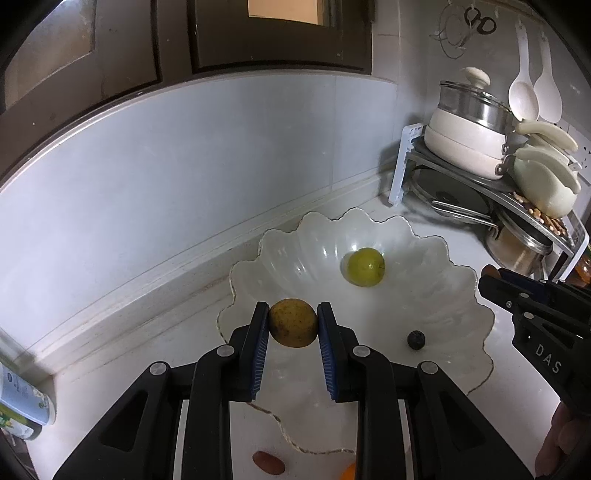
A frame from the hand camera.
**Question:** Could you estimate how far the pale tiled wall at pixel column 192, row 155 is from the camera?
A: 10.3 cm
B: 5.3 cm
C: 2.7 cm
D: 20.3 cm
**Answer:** D: 20.3 cm

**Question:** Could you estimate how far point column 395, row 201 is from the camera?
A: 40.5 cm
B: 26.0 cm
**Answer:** A: 40.5 cm

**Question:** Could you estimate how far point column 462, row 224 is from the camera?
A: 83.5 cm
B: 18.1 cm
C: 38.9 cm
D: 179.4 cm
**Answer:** C: 38.9 cm

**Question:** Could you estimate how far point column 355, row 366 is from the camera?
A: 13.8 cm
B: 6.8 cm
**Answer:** B: 6.8 cm

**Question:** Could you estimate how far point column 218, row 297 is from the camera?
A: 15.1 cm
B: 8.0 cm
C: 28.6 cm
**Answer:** C: 28.6 cm

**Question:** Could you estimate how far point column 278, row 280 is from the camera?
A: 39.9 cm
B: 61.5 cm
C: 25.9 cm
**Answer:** C: 25.9 cm

